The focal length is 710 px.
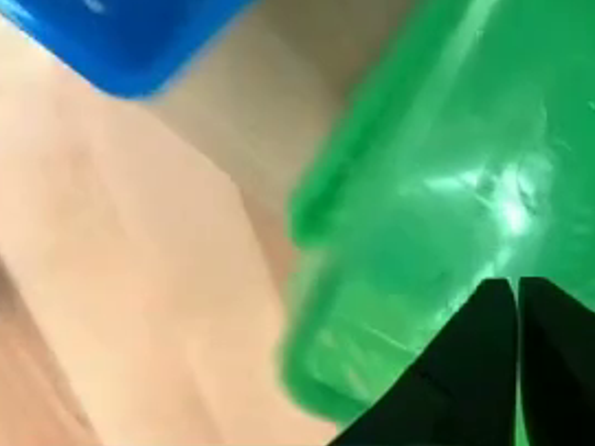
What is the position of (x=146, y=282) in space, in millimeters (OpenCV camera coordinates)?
(-56, 23, 295)

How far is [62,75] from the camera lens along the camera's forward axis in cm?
26.2

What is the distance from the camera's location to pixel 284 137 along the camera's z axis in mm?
230

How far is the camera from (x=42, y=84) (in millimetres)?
264

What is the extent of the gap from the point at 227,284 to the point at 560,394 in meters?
0.228

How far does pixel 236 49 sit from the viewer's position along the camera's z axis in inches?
8.60

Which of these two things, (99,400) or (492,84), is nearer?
(492,84)

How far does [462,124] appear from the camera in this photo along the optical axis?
0.229 m

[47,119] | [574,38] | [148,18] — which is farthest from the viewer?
[47,119]

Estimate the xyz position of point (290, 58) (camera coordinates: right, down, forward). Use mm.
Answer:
(-1, -50, 221)

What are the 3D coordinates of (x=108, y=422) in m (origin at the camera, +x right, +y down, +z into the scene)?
(-0.075, 0.082, 0.319)

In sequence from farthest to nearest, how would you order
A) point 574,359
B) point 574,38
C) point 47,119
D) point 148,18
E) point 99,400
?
point 99,400, point 47,119, point 574,38, point 148,18, point 574,359

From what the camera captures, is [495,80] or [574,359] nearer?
[574,359]

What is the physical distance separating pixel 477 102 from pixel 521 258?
2.31 inches

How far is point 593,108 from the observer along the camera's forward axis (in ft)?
0.762

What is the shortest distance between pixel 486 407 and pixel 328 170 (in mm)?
111

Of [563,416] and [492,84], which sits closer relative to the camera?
[563,416]

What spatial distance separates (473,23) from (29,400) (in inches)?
9.59

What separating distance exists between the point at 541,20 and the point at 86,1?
13.7 cm

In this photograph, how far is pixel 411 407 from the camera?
0.216 feet

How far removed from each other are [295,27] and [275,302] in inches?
4.89

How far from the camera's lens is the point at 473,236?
240mm

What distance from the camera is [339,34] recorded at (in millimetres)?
219
